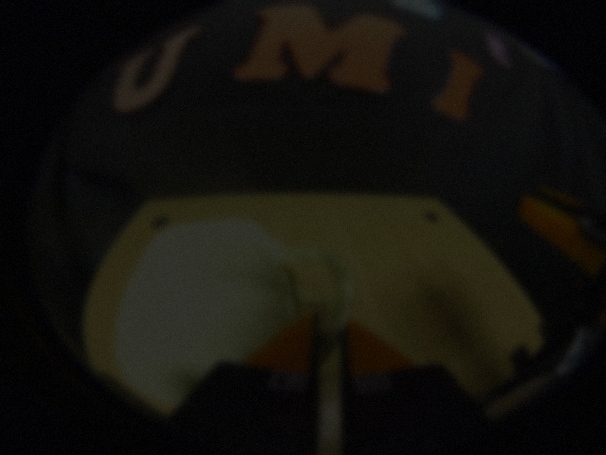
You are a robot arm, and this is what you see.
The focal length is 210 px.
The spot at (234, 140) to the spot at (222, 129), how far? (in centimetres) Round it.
5 centimetres

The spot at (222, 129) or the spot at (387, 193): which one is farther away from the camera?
the spot at (387, 193)

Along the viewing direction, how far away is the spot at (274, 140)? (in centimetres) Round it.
47 centimetres

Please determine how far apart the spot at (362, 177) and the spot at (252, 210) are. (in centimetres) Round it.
34 centimetres

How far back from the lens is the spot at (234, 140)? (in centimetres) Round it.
45 centimetres

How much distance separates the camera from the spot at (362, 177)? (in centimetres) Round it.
58 centimetres

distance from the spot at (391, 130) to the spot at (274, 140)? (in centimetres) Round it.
31 centimetres

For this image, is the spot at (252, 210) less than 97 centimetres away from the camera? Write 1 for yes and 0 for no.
1

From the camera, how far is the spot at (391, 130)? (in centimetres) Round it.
45 centimetres

